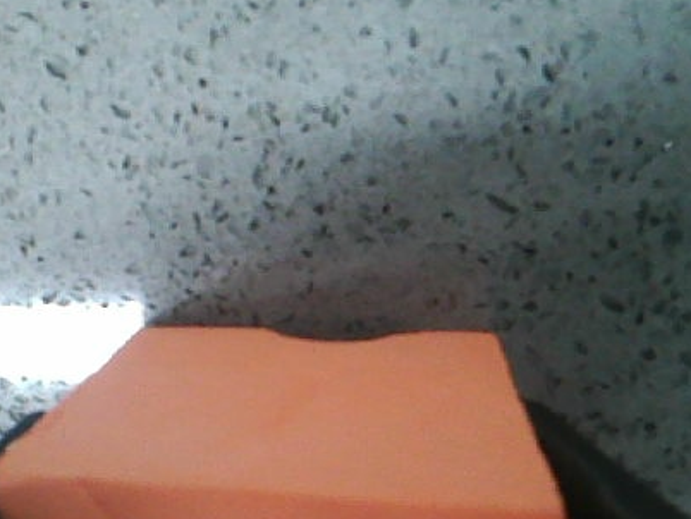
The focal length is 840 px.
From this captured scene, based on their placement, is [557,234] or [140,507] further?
[557,234]

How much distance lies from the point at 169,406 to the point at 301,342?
0.035 meters

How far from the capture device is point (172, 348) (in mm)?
134

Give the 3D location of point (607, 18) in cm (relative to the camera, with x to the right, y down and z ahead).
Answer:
(4.0, -3.7, 13.4)

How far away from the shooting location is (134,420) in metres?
0.105

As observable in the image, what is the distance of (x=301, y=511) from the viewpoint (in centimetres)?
8.7

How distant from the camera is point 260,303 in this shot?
0.147 metres

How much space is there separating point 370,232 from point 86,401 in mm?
55

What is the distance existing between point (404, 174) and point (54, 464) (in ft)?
0.242

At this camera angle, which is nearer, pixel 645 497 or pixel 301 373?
pixel 645 497

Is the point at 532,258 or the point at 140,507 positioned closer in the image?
the point at 140,507

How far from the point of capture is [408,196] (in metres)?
0.141

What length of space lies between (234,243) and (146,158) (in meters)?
0.021

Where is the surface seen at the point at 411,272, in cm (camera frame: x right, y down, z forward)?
(1.1, 0.2, 14.4)

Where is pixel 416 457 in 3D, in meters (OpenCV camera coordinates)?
(0.008, 0.022, 0.094)

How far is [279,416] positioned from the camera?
106 mm

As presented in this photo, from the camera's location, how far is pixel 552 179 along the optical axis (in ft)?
0.456

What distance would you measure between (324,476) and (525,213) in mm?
67

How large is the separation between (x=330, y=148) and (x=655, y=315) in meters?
0.059

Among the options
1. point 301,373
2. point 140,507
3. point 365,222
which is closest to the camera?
point 140,507

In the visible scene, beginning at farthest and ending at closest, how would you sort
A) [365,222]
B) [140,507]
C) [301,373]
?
1. [365,222]
2. [301,373]
3. [140,507]

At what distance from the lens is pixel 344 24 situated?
137mm

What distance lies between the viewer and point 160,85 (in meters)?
0.141
